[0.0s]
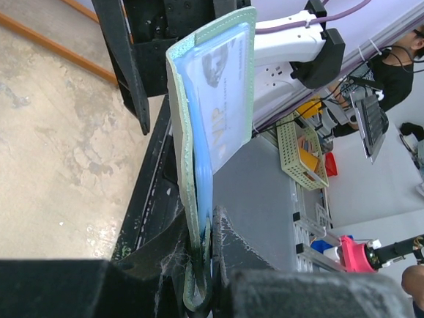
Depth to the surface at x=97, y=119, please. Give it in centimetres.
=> 60.6
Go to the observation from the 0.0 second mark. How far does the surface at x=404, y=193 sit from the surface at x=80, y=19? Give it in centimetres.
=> 296.6
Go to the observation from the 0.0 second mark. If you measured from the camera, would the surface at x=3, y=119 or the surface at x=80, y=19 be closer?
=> surface at x=3, y=119
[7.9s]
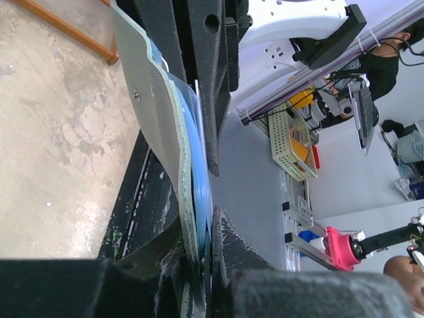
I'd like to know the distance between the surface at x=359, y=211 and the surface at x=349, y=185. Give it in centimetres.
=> 32.5
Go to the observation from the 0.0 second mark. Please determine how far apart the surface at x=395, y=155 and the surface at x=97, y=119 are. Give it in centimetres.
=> 313.2
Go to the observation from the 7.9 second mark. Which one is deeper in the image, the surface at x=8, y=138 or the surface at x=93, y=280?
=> surface at x=8, y=138
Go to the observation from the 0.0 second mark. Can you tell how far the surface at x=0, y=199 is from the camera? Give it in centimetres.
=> 42.3
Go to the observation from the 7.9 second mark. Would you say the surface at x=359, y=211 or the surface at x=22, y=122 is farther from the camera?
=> surface at x=359, y=211
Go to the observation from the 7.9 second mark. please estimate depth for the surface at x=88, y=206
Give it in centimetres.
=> 47.4
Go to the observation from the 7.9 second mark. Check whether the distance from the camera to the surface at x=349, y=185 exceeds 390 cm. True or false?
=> false
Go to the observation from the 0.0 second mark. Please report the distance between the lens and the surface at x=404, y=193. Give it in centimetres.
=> 262.6
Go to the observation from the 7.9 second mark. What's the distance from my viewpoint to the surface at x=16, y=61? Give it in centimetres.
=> 48.5
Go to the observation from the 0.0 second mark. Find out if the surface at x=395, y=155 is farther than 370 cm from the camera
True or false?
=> false
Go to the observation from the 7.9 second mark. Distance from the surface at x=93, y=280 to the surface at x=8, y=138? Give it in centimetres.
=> 48.9
